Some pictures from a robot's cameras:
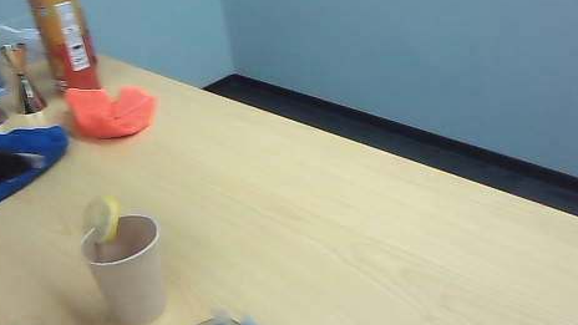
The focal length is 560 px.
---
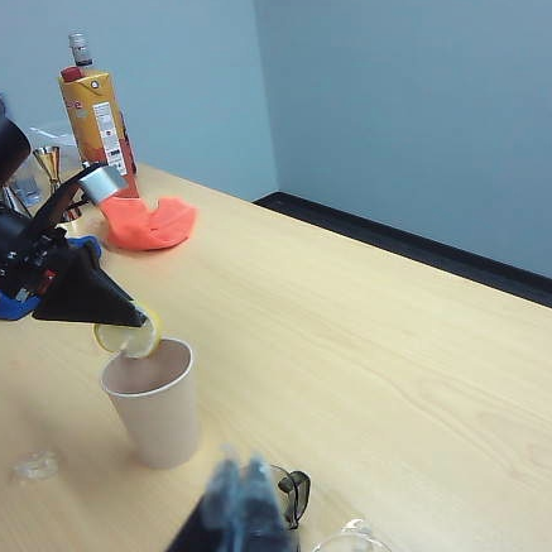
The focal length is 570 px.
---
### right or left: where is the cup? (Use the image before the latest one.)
left

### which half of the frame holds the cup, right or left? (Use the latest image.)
left

